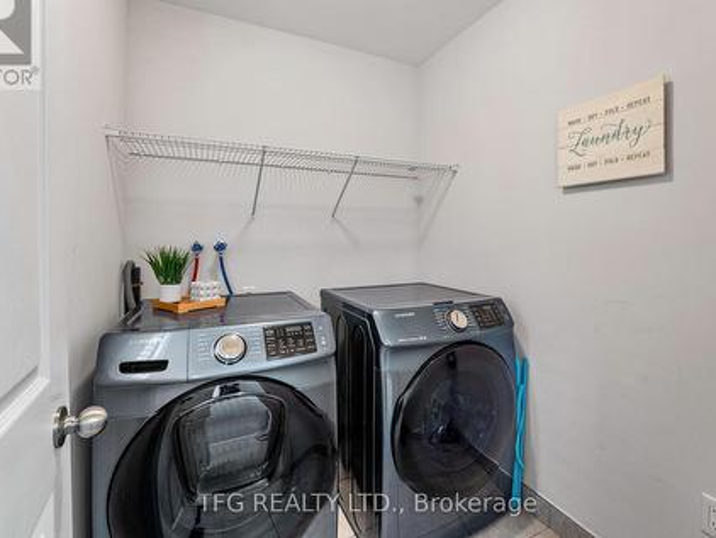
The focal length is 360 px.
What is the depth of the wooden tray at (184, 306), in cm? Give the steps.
Edge pixels: (152, 307), (225, 304)
True span ≈ 31.0 cm
Apparent span = √((225 - 152)² + (307 - 304)²) = 73 px
Depth = focal length × true span / apparent span = 360 × 31.0 / 73 = 152.9 cm
